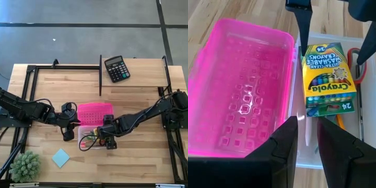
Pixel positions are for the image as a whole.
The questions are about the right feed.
Operator: In the wrist camera's image, what's the vertical gap between the pale wooden stick near column 307, row 133 and the gripper's pointing direction in centimeters?
Robot: A correction of 8.6 centimetres down.
Operator: Approach-axis distance from fingertips to the pink lid near column 230, row 94, please. Measure in centimeters.
Robot: Looks like 16.3 centimetres.
Operator: How far left/right must the TCP travel to sit in line with the pink lid near column 230, row 94 in centimeters?
Robot: Something like 11.5 centimetres left.
